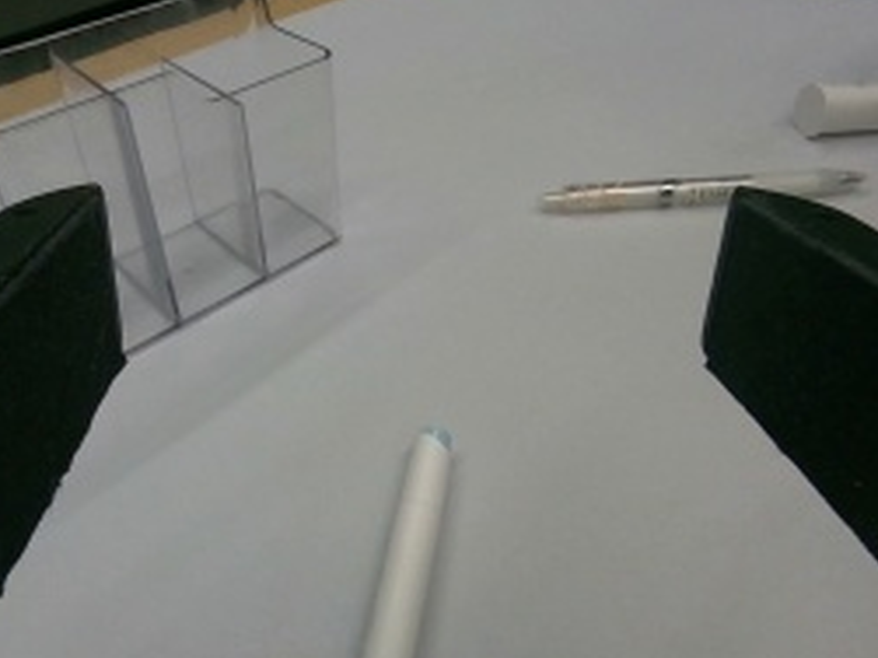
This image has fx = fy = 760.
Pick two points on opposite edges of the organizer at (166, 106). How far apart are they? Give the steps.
Physical size ≈ 11.4 cm
Edges: (103, 23), (244, 289)
Apparent size = sqrt((244 - 103)^2 + (289 - 23)^2) = 301 px
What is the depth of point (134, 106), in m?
0.236
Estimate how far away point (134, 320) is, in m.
0.280
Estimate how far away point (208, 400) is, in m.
0.262
